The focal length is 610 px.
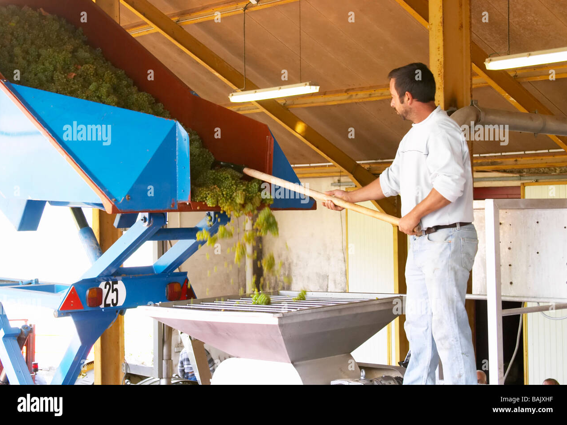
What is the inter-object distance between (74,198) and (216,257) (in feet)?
39.1

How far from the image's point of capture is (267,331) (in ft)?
9.64

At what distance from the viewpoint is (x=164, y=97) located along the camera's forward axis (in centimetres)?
444

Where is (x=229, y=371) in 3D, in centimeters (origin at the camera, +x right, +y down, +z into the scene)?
(-30, 91, 346)

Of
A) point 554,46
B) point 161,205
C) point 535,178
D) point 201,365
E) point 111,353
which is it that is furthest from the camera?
point 535,178

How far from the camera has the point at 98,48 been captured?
4386mm

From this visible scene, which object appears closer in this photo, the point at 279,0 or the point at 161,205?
the point at 161,205

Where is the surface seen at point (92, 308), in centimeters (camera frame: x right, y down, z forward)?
(-116, 58, 369)

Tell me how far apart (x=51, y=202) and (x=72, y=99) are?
2.56 ft

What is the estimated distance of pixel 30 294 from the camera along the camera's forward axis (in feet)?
12.6

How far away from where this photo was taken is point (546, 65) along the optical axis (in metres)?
8.05

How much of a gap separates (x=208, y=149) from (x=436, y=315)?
215 cm

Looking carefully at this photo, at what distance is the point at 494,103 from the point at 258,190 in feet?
20.9

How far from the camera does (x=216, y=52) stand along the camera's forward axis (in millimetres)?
10691

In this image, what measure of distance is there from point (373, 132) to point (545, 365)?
5.09 meters

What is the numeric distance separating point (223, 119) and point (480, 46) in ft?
16.6

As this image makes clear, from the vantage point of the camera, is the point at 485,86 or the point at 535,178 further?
the point at 535,178

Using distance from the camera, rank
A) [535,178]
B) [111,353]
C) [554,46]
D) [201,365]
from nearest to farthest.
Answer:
[201,365]
[111,353]
[554,46]
[535,178]

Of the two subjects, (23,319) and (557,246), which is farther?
(23,319)

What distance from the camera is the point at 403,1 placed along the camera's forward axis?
6.56 m

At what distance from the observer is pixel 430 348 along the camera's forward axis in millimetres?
3189

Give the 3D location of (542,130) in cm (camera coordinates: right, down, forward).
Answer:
(296, -94, 693)

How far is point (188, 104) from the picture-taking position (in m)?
4.47
